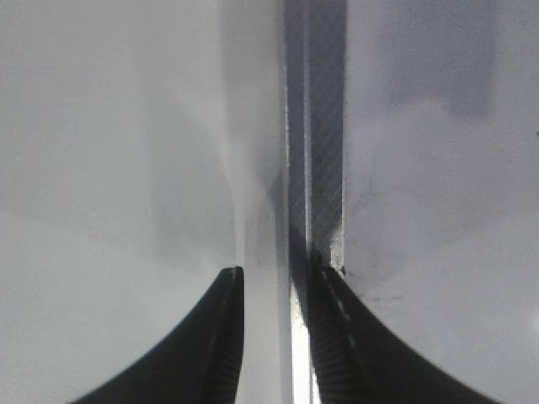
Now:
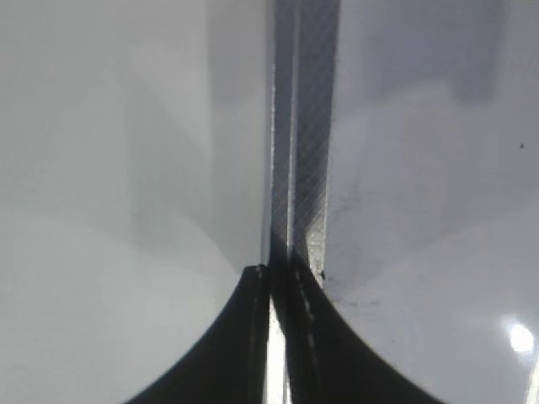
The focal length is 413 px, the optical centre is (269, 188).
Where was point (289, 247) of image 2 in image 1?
[308, 243]
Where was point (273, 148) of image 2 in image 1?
[288, 146]
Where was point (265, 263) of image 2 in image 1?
[286, 260]
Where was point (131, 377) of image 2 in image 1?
hidden
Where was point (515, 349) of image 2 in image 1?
out of view
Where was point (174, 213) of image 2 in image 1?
[196, 214]
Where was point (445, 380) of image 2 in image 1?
[475, 377]
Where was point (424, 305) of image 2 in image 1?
[448, 299]
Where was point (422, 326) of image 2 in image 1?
[448, 322]
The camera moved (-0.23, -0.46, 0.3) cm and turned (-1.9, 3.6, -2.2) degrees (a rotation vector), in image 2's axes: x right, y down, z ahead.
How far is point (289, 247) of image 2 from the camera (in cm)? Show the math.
In image 1: (308, 243)
Lens distortion: small
Without the rotation = (308, 243) rotated by (1.9, -3.6, 2.2) degrees = (280, 230)
Parallax in y = 230 − 247 = -17 px
Pixels from centre = 230 − 188 = 42 px
Depth = (focal length × move down − pixels from centre × move ahead) ÷ parallax = (413 × (-0.46) − 42 × 0.3) ÷ (-17) = (-189.98 − 12.6) ÷ (-17) = -202.58 ÷ (-17) = 11.9 cm
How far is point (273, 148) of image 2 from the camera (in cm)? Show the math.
In image 1: (288, 146)
Lens distortion: small
Without the rotation = (288, 146) rotated by (1.9, -3.6, 2.2) degrees = (264, 132)
Parallax in y = 132 − 148 = -16 px
Pixels from centre = 132 − 188 = -56 px
Depth = (focal length × move down − pixels from centre × move ahead) ÷ parallax = (413 × (-0.46) − (-56) × 0.3) ÷ (-16) = (-189.98 − (-16.8)) ÷ (-16) = -173.18 ÷ (-16) = 10.8 cm
